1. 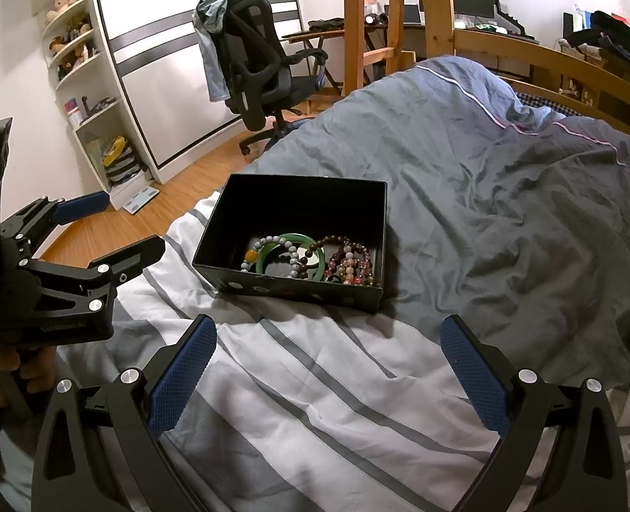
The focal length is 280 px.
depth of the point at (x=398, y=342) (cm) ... 23
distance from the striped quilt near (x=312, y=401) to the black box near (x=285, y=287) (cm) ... 10
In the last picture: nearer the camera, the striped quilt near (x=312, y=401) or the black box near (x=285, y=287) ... striped quilt
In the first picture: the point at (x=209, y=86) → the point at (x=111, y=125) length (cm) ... 103
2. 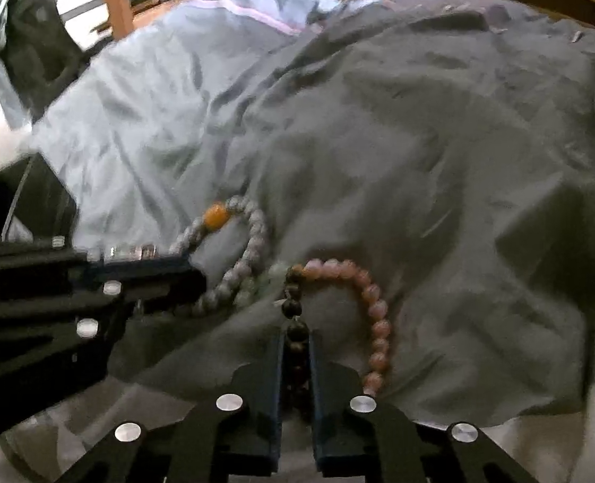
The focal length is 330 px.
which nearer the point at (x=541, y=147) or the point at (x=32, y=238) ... point at (x=541, y=147)
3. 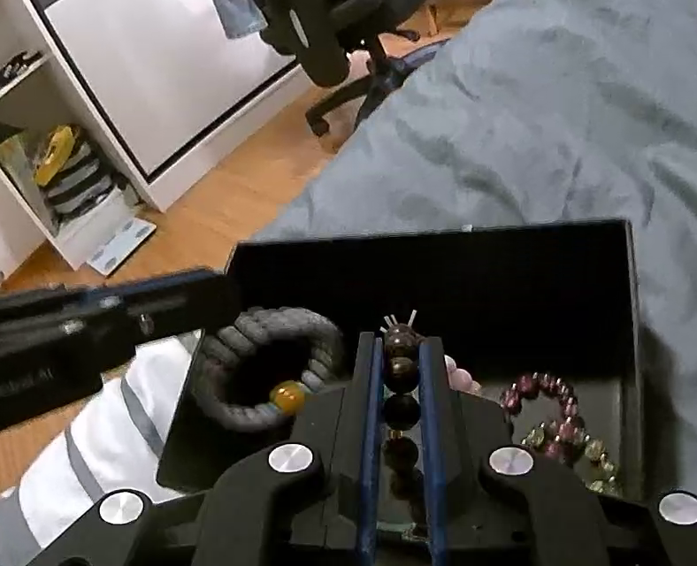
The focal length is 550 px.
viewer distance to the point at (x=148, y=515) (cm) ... 7
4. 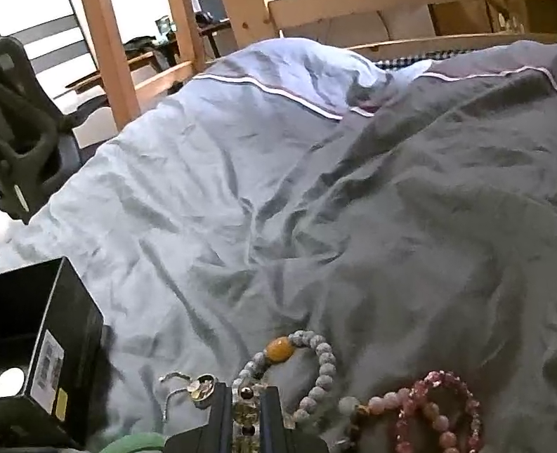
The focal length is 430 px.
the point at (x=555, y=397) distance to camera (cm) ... 15
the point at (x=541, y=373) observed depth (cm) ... 16
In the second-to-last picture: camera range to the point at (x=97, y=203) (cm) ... 196
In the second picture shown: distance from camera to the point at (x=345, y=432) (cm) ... 7
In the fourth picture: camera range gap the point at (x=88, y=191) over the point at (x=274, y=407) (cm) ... 35
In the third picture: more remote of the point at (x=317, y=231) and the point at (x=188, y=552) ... point at (x=317, y=231)
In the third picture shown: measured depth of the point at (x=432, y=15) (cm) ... 202
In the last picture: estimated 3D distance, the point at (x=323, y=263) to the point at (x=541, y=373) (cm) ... 18
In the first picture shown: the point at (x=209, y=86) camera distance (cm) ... 113
